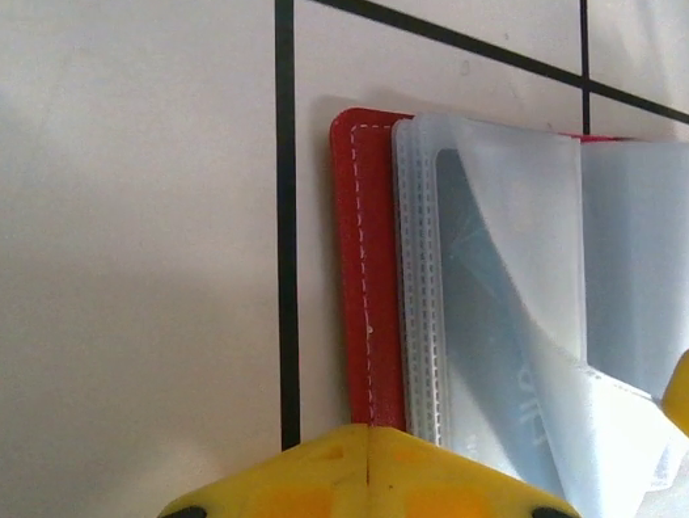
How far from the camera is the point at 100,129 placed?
78 mm

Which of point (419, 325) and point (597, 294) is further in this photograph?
point (597, 294)

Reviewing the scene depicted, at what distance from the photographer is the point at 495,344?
108mm

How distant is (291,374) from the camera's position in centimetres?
9.5

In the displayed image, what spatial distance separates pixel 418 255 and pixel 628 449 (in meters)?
0.09

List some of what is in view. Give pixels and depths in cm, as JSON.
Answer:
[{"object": "white tiled counter", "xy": [111, 209], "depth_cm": 7.8}, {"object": "card holder", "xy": [366, 276], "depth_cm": 9.8}]

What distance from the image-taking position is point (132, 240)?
8.0 centimetres

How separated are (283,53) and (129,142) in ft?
0.11

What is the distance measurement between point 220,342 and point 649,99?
6.54 inches

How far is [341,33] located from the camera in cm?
10.2

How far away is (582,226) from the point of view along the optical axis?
0.13m

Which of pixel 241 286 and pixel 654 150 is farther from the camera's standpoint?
pixel 654 150

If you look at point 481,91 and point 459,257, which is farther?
point 481,91

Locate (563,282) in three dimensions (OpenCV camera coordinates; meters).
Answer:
(0.051, 0.005, 0.120)

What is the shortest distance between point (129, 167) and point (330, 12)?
5.0cm

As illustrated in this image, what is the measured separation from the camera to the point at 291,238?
9.5cm

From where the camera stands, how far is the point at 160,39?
0.272ft

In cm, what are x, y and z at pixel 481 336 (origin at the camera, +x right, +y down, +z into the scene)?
(2.8, 1.6, 10.6)
